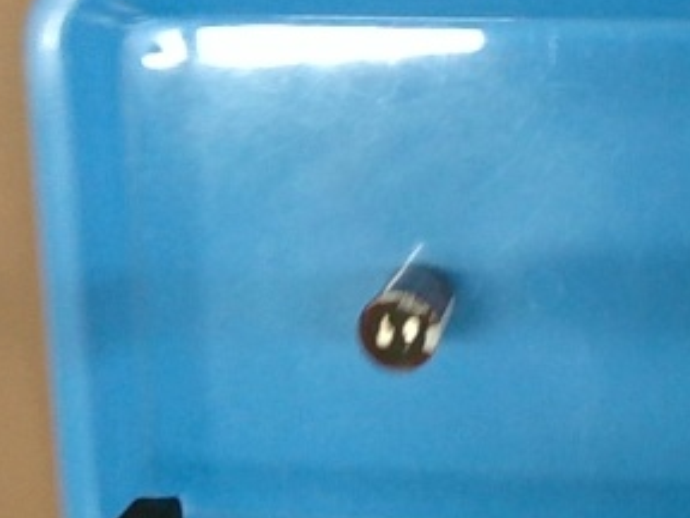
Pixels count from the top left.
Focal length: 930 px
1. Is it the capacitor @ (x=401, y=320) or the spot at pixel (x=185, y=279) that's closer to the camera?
the capacitor @ (x=401, y=320)
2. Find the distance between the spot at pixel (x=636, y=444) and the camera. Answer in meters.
about 0.376 meters
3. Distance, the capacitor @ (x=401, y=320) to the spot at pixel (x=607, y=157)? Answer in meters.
about 0.103 meters
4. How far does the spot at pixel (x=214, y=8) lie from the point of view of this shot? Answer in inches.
about 14.5 inches
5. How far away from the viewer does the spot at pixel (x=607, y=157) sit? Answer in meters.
about 0.351 meters
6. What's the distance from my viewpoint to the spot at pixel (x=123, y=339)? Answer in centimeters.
about 41.1 centimeters
